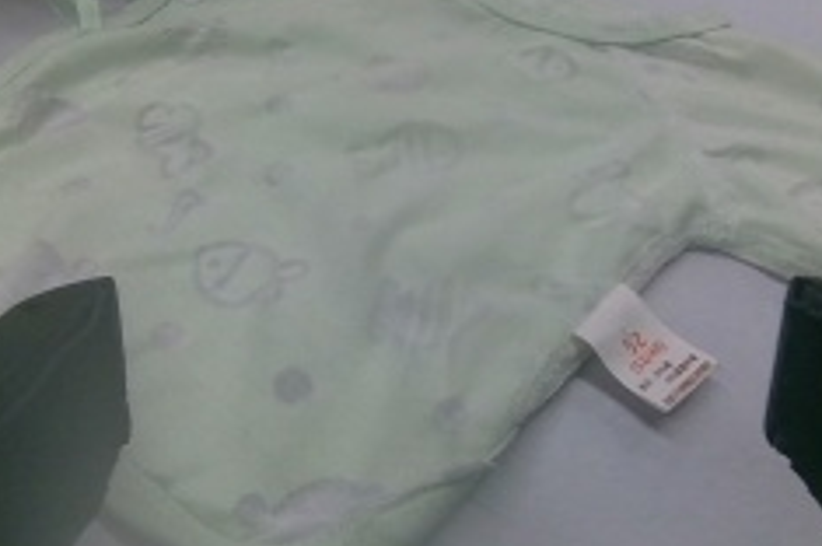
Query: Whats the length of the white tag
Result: Around 2.6 centimeters
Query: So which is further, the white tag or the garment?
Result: The garment
